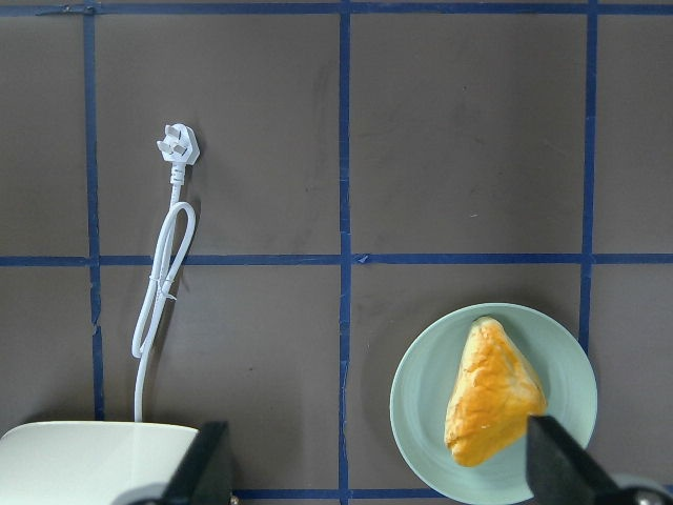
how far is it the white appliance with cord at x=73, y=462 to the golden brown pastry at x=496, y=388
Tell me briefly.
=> roughly 39.8 cm
